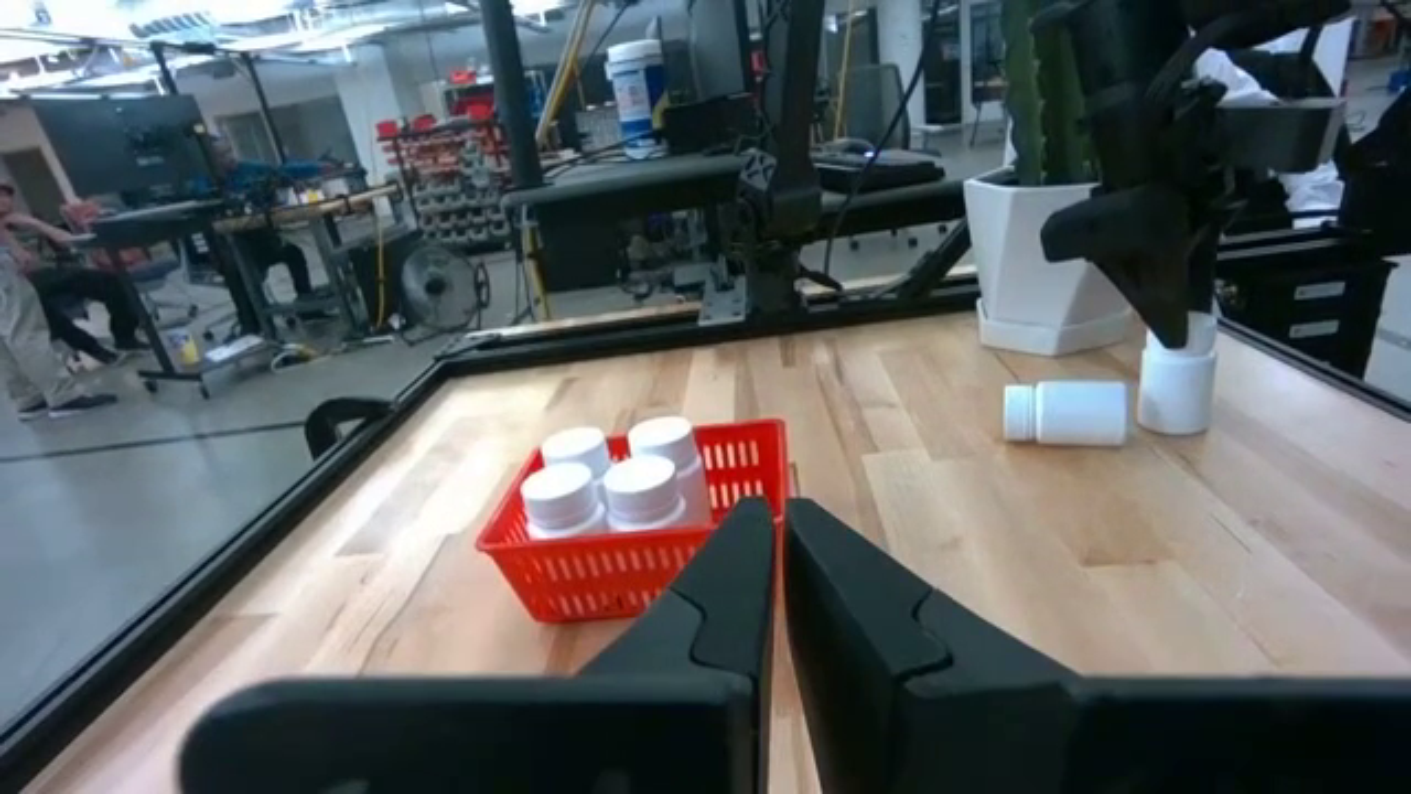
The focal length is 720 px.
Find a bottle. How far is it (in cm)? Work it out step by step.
Position in the image: (1061, 411)
Edges: (1065, 382), (1065, 444)
Apparent size = 444 - 382 = 62 px
Real size ≈ 3.7 cm
Depth = focal length * real size / apparent size = 720 * 3.7 / 62 = 43.0 cm
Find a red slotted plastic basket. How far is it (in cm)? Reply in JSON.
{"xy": [596, 576], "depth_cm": 33.5}
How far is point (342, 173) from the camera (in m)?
3.501
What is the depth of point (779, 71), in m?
0.604
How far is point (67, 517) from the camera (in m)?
2.293
